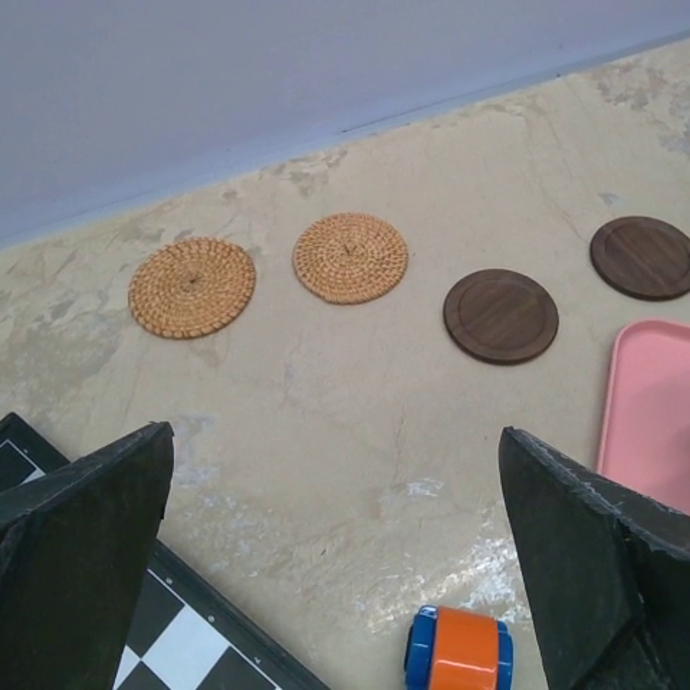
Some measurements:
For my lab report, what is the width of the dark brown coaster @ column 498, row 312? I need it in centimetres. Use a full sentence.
Measured across, the dark brown coaster @ column 498, row 312 comes to 8.9 cm.
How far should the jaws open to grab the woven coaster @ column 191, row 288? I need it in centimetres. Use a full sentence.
From the image, the width of the woven coaster @ column 191, row 288 is estimated at 10.6 cm.
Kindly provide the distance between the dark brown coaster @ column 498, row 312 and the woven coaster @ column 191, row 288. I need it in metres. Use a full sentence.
The Euclidean distance from the dark brown coaster @ column 498, row 312 to the woven coaster @ column 191, row 288 measures 0.254 m.
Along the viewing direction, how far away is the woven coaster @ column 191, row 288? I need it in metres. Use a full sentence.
The camera sees the woven coaster @ column 191, row 288 at a depth of 0.473 m.
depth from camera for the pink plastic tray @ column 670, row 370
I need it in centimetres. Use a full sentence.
In camera coordinates, the pink plastic tray @ column 670, row 370 has a depth of 41.6 cm.
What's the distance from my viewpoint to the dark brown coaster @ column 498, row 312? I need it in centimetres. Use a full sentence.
Along the camera's viewing axis, the dark brown coaster @ column 498, row 312 is 44.3 cm out.
